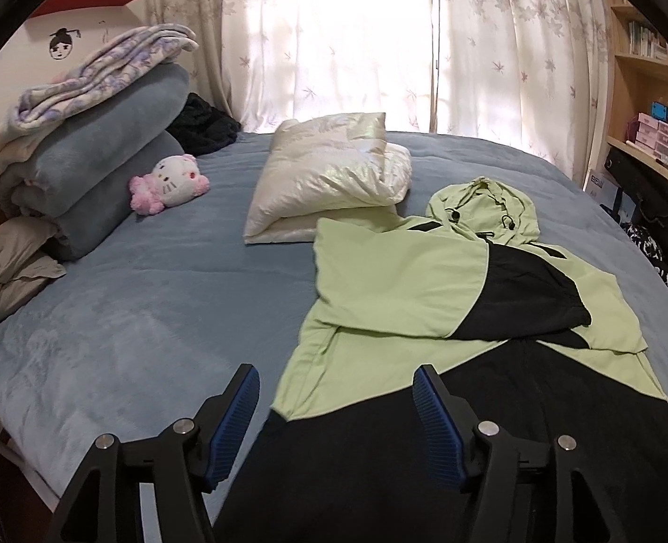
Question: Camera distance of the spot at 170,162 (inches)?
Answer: 26 in.

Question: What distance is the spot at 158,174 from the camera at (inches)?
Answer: 26 in.

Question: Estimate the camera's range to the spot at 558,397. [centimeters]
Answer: 23 cm.

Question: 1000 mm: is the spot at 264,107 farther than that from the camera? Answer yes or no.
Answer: Yes.

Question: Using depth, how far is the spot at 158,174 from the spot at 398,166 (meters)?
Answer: 0.62 m.

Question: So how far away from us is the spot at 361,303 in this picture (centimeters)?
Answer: 35 cm.

